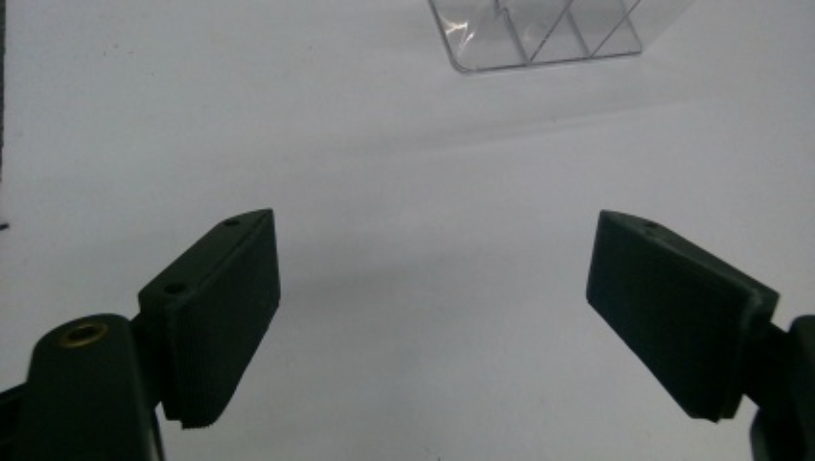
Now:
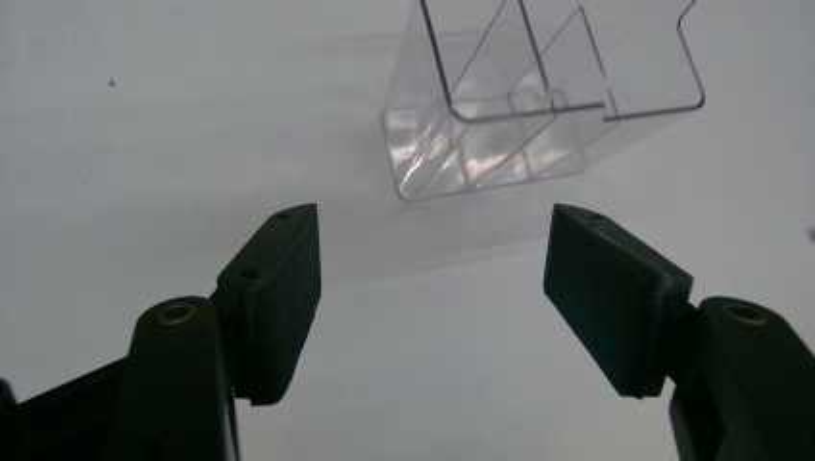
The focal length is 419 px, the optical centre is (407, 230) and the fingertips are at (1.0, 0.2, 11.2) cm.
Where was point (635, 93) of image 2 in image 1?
out of view
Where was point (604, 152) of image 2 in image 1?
[656, 28]
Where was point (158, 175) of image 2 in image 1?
[197, 41]
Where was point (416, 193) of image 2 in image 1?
[472, 64]
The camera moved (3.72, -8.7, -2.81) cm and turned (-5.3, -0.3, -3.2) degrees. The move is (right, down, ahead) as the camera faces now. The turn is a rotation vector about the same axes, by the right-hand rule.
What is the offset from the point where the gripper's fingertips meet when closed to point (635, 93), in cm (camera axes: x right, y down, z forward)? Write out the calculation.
Match in image 1: out of view, so can't triangulate
Estimated depth: about 25.3 cm
Right of the camera: about 13.9 cm
Down from the camera: about -8.4 cm
From the fingertips = (right, down, depth) - fingertips = (13.9, -8.4, 25.3) - (1.0, 0.2, 11.2) = (12.9, -8.6, 14.1) cm
Between the fingers? no
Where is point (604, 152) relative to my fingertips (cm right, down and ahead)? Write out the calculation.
Match in image 1: (656, 28)
Lens distortion: small
With the camera's turn undone = (656, 28) rotated by (5.3, 0.3, 3.2) degrees = (684, -7)
Shift in y = -7 - 152 = -159 px
Pixels from centre = -7 - 230 = -237 px
Depth = (focal length * move down - pixels from centre * move ahead) / shift = (419 * (-8.7) - (-237) * (-2.81)) / (-159) = (-3645.3 - 665.97) / (-159) = -4311.27 / (-159) = 27.1 cm
Right of the camera = (x - centre x) * depth / focal length = (604 - 407) * 27.1 / 419 = 12.7 cm
Down from the camera = (y - centre y) * depth / focal length = (152 - 230) * 27.1 / 419 = -5.0 cm
From the fingertips = (right, down, depth) - fingertips = (12.7, -5.0, 27.1) - (1.0, 0.2, 11.2) = (11.7, -5.2, 15.9) cm
Between the fingers? no
